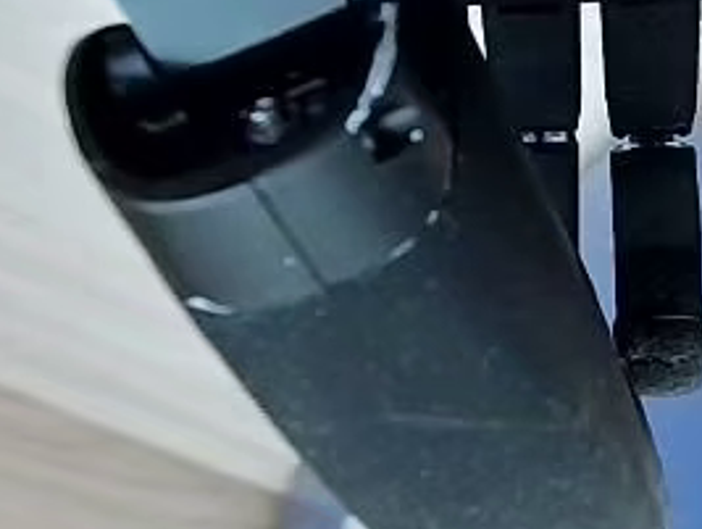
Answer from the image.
**Estimate the camera's range to the spot at (498, 456).
(A) 3 inches
(B) 6 inches**
A

**The spot at (95, 519) vs the spot at (432, 322): is the first one farther from the camera?
(A) Yes
(B) No**
A

**how far away is the spot at (235, 240) from the camera in this shot
(A) 1 inch
(B) 2 inches
(C) 7 inches
(D) 4 inches**
B

**So is the spot at (387, 367) further from the camera than 4 inches, would you say?
(A) Yes
(B) No**
B

